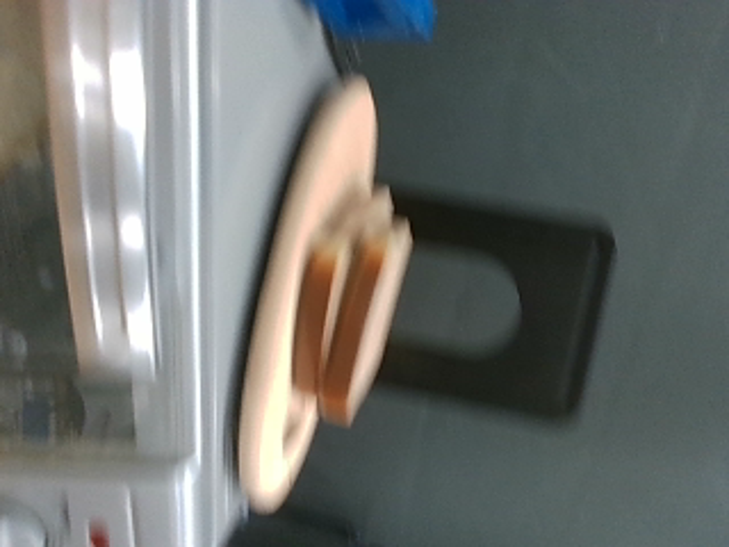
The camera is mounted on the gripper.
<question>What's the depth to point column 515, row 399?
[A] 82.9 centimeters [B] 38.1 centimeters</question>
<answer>B</answer>
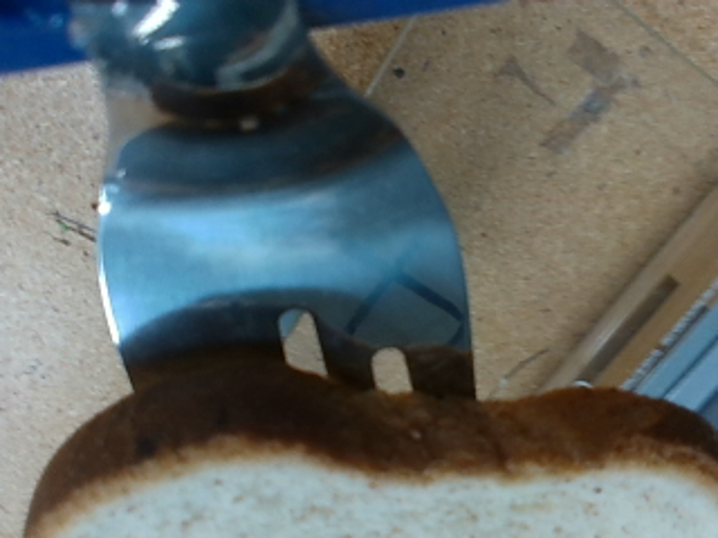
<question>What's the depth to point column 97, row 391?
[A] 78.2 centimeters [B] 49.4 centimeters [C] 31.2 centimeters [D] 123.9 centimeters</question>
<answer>C</answer>
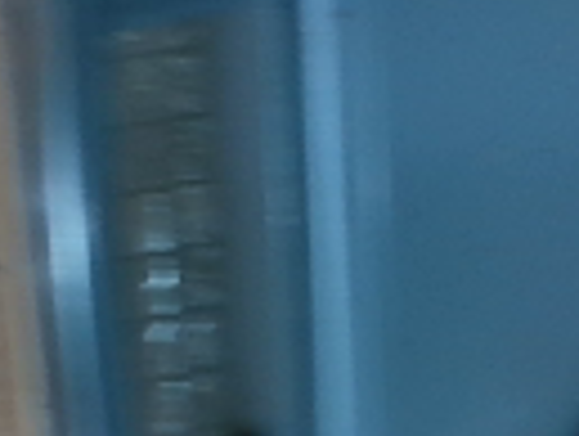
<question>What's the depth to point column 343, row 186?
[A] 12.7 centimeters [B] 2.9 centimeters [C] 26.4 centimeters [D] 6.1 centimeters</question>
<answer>C</answer>
